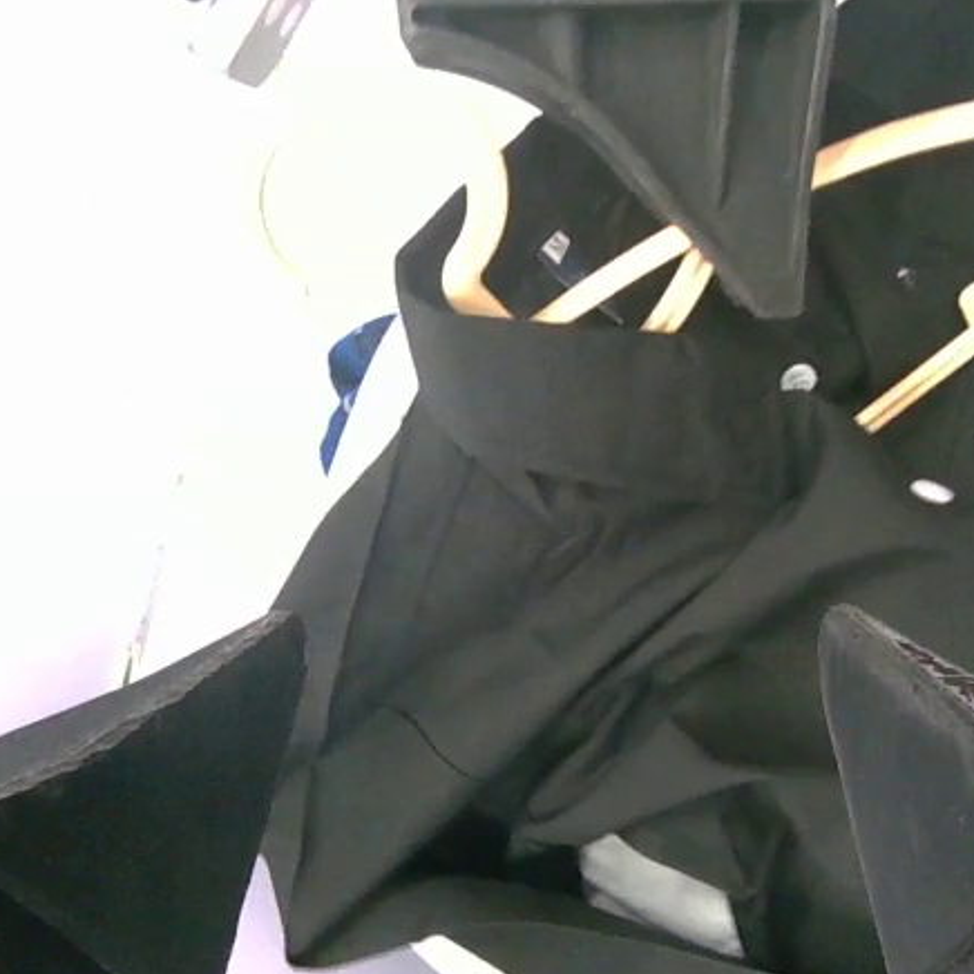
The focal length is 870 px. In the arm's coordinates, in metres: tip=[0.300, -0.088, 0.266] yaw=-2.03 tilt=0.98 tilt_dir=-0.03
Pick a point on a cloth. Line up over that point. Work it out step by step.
Cloth: at (564, 599)
Spot straight below the gripper: (810, 577)
Error right in the picture: about -0.082 m
Error up in the picture: about -0.009 m
Picture right, in the arm's axes = (cos(yaw), sin(yaw)) = (cos(-2.03), sin(-2.03)) = (-0.443, -0.896)
Picture up, in the arm's axes = (-sin(yaw), cos(yaw)) = (0.896, -0.443)
Move = error right * picture right + error up * picture up = -0.082 * (-0.443, -0.896) + (-0.009) * (0.896, -0.443) = (0.028, 0.077) m
Target = tip + move = (0.300, -0.088) + (0.028, 0.077) = (0.328, -0.011) m
Length of the move = sqrt(0.028^2 + 0.077^2) = 0.082 m
Lined up to begin with (within 0.02 m)? 0.082 >= 0.02, so no
